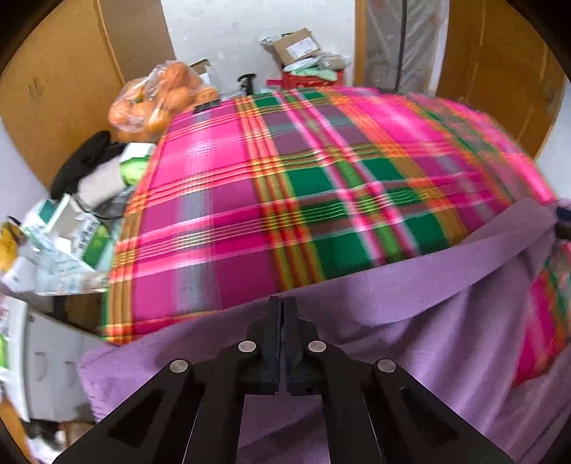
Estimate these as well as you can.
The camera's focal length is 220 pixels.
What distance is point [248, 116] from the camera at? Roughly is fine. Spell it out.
twenty-six centimetres
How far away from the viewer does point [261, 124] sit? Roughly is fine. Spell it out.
twenty-five centimetres
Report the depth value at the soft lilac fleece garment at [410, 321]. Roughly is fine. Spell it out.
eleven centimetres
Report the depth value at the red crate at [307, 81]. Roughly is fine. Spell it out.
seventy-six centimetres
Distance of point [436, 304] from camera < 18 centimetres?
yes
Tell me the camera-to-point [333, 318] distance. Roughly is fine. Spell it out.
eleven centimetres
